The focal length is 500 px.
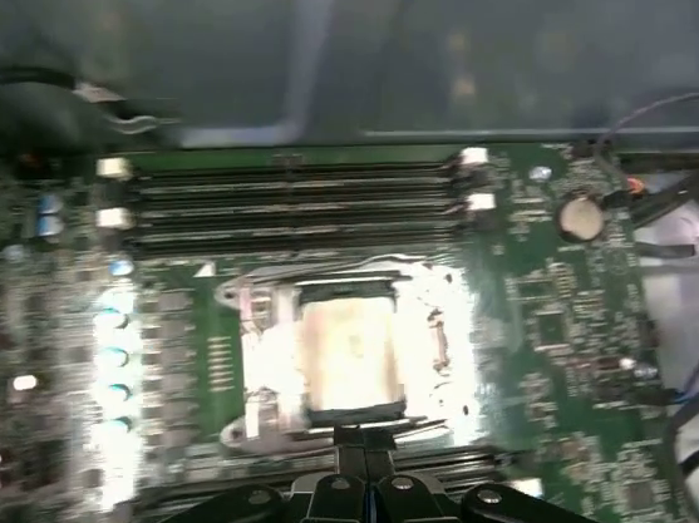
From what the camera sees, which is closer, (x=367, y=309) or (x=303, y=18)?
(x=303, y=18)

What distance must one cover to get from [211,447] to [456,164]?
0.156m

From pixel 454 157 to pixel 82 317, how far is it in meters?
0.170

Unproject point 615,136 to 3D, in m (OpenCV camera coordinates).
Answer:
(0.131, -0.062, 0.248)

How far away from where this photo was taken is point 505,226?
0.231 m

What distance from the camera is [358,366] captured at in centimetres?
20.0

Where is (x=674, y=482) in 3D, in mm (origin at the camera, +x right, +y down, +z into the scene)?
(142, 97, 220)

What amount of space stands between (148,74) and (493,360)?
0.177 metres

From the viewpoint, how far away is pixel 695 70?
0.624 feet

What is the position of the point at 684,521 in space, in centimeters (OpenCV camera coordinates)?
(14.6, 11.3, 22.0)

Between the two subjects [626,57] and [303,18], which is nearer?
[303,18]

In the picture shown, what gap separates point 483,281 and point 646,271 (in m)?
0.098

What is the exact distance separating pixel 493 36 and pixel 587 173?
11.4 cm

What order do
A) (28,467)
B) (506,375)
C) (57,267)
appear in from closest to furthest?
(28,467)
(57,267)
(506,375)

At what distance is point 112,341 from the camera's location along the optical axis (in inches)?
7.58

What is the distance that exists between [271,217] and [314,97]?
54mm

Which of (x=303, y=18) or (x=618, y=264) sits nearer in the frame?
(x=303, y=18)

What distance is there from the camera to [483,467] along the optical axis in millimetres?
206

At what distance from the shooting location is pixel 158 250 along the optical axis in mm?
201

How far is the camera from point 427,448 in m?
0.206

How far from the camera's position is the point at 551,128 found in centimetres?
23.3

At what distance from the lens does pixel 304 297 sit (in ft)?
0.669

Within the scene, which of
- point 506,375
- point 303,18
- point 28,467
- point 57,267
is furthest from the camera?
point 506,375
